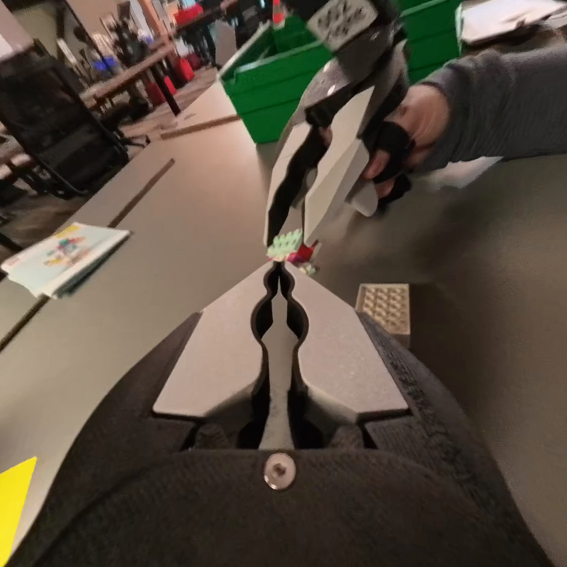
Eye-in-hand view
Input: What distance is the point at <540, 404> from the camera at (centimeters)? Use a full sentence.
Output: The point at <540, 404> has a depth from the camera of 13.0 cm.
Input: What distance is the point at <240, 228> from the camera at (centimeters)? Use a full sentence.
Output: The point at <240, 228> has a depth from the camera of 31.0 cm.
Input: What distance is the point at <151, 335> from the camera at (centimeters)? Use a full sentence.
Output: The point at <151, 335> has a depth from the camera of 24.6 cm.
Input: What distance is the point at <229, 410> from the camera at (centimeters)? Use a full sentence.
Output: The point at <229, 410> has a depth from the camera of 6.4 cm.
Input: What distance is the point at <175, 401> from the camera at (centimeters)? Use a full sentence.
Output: The point at <175, 401> has a depth from the camera of 6.5 cm.
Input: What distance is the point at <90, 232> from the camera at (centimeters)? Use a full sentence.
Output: The point at <90, 232> has a depth from the camera of 42.5 cm.
